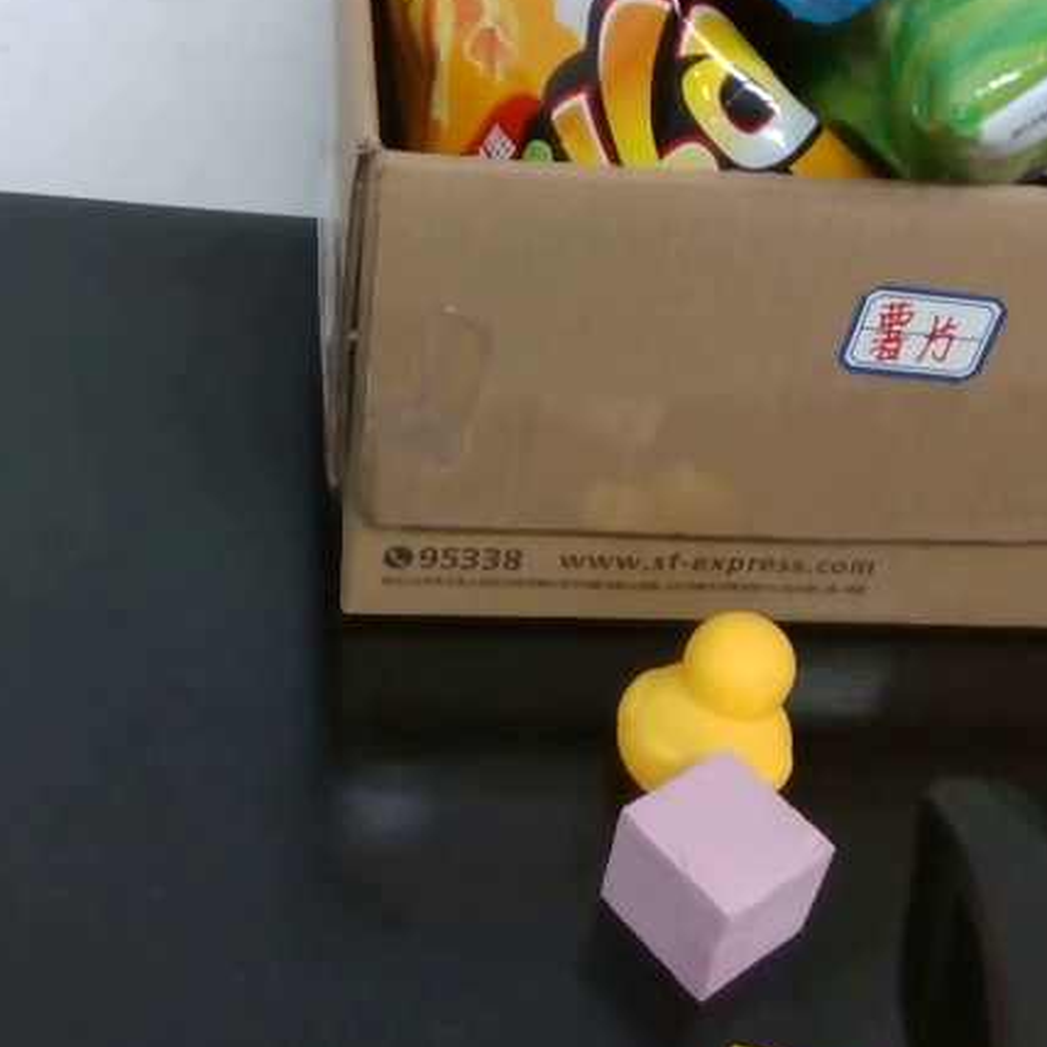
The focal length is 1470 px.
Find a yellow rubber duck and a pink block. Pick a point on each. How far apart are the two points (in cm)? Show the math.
Yellow rubber duck: pixel (708, 705), depth ~ 39.5 cm
Pink block: pixel (717, 869), depth ~ 34.5 cm
Difference in the image plane ~ 3.2 cm
Depth difference = 39.5 - 34.5 = 5.0 cm
Straight-line distance = sqrt(difference in the image plane**2 + depth difference**2) = sqrt(3.2**2 + 5.0**2) = 5.9 cm
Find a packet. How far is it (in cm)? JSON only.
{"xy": [1043, 37], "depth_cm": 33.3}
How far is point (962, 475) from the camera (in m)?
0.42
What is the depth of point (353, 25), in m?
0.41
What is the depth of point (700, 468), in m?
0.41
